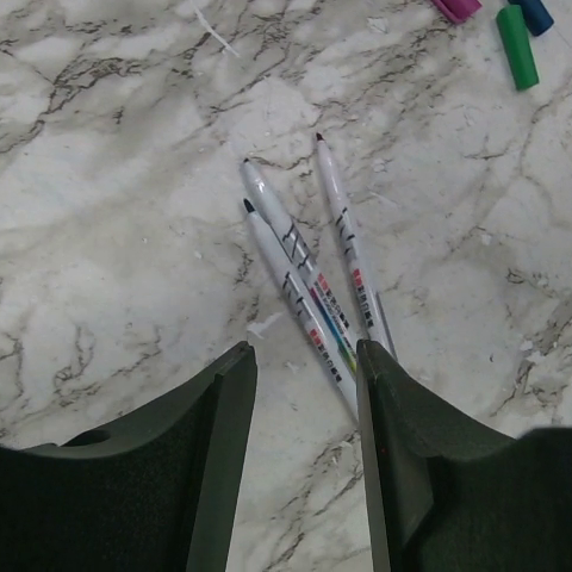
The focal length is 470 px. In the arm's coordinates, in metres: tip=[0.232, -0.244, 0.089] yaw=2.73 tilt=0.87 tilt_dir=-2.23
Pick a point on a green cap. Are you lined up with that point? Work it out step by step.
Green cap: at (516, 49)
Going straight down, the gripper lands at: (264, 324)
Offset right in the image ≈ 0.132 m
Offset up in the image ≈ 0.142 m
Image right, in the arm's axes = (cos(yaw), sin(yaw)) = (cos(2.73), sin(2.73)) = (-0.916, 0.400)
Image up, in the arm's axes = (-sin(yaw), cos(yaw)) = (-0.400, -0.916)
Move = offset right · image right + offset up · image up = 0.132 · (-0.916, 0.400) + 0.142 · (-0.400, -0.916) = (-0.178, -0.077) m
Target = tip + move = (0.232, -0.244) + (-0.178, -0.077) = (0.054, -0.321) m
Length of the move = √((-0.178)² + (-0.077)²) = 0.194 m
Lined up (within 0.02 m)? 0.194 ≥ 0.02, so no
